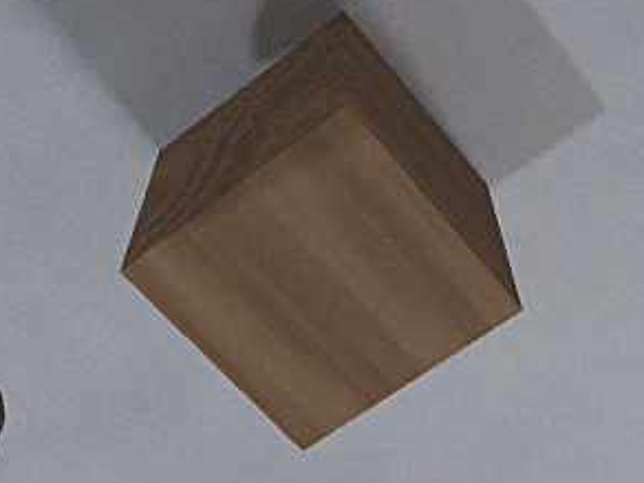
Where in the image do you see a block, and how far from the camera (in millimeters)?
(320, 237), 148 millimeters

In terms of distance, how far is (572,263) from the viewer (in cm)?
19.4

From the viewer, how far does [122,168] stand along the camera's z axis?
186 millimetres

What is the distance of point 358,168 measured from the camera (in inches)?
5.65

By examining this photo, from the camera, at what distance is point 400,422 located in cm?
21.1

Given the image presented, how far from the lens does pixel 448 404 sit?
0.686ft

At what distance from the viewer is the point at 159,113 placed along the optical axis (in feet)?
0.595

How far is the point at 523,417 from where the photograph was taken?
0.210 m
